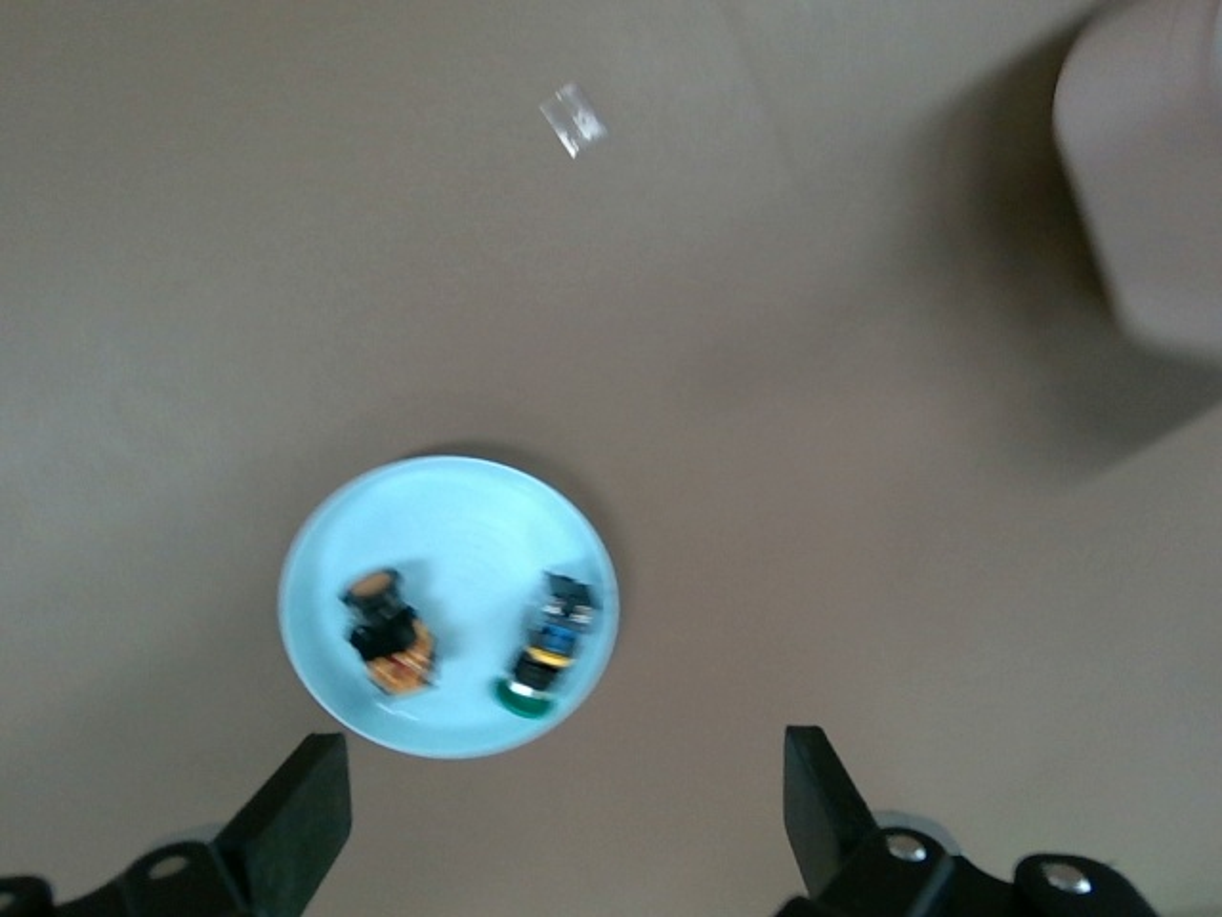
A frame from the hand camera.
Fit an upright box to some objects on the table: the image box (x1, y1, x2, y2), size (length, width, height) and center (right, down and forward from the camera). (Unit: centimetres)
- light blue plate: [279, 457, 619, 758]; [18.2, 18.1, 1.7]; [-9.3, 8.7, 42.8] cm

